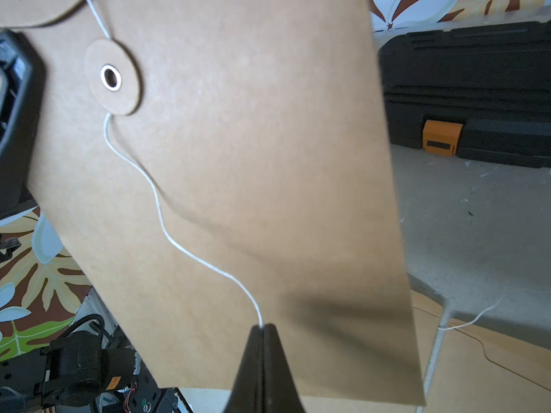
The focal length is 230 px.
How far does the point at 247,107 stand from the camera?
7.5 cm

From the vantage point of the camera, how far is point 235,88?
0.073 metres

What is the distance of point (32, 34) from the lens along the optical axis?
0.266 feet

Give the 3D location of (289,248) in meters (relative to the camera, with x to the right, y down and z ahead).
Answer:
(0.005, 0.016, 0.094)

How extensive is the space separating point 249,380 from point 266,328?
23 millimetres

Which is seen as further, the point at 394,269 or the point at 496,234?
the point at 496,234

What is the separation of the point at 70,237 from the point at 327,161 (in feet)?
0.478

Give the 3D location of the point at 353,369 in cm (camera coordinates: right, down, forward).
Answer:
(3.7, 7.3, 11.4)

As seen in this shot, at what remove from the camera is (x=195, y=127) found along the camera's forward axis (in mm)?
83

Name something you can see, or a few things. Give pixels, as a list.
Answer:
- thin white tie string (162, 225)

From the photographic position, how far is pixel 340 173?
0.250ft

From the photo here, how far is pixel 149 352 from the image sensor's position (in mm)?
152

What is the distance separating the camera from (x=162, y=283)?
12.3 cm

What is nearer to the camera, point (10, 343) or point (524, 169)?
point (524, 169)

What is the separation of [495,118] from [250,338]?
0.326 metres

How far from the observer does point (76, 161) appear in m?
0.102

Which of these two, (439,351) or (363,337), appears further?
(439,351)
